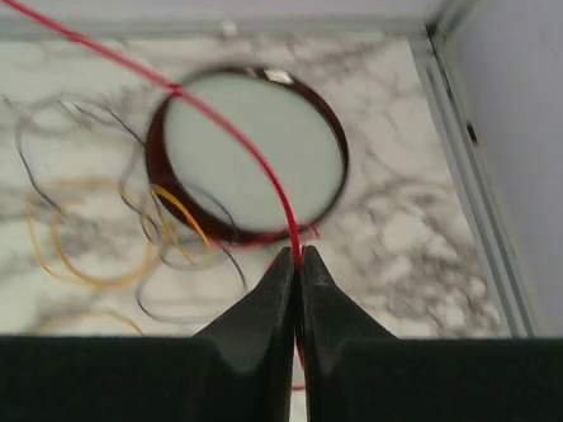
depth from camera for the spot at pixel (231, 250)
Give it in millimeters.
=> about 485 millimeters
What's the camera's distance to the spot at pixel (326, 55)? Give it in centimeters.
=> about 59.2 centimeters
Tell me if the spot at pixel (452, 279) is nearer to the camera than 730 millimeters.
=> yes
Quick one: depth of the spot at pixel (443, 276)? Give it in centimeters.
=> about 51.1 centimeters
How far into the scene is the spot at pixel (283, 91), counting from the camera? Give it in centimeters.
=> about 52.7 centimeters
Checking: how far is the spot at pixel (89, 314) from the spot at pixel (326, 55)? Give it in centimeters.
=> about 38.5 centimeters
